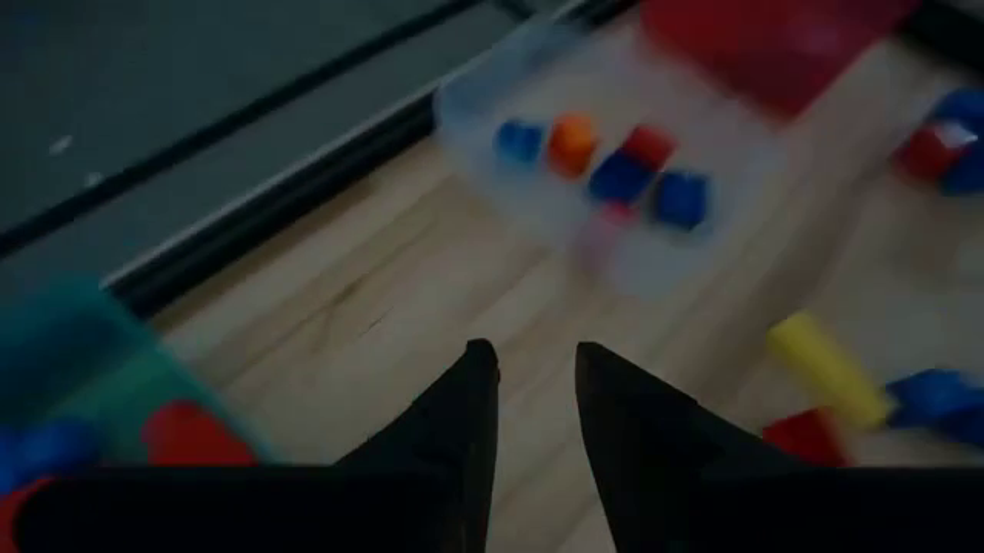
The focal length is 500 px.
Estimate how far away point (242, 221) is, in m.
0.306
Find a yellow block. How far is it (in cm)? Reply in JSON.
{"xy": [804, 346], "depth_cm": 29.9}
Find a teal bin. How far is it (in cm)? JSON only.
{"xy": [89, 370], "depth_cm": 26.6}
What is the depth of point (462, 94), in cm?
33.4
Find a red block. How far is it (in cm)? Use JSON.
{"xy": [938, 145], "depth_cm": 37.4}
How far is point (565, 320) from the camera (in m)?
0.309
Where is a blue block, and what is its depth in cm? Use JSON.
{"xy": [623, 175], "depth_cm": 33.8}
